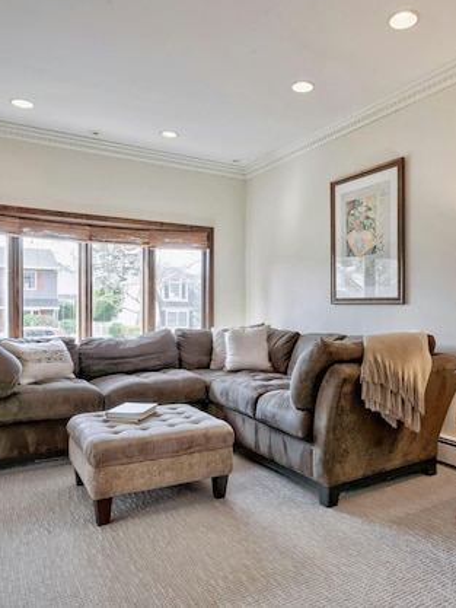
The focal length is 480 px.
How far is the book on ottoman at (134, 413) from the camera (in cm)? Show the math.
Opposite edges: (105, 412), (155, 412)
Real size ≈ 29.2 cm
Apparent size = 155 - 105 = 50 px
Distance from the camera = focal length × real size / apparent size = 480 × 29.2 / 50 = 280.3 cm
